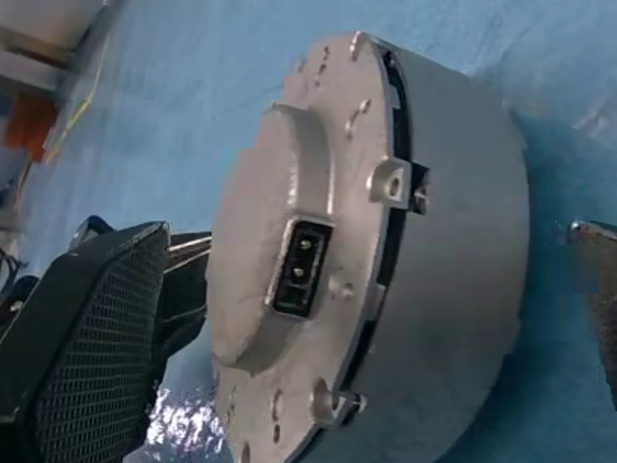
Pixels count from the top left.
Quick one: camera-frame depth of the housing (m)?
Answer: 0.099m
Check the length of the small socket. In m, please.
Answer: 0.017m
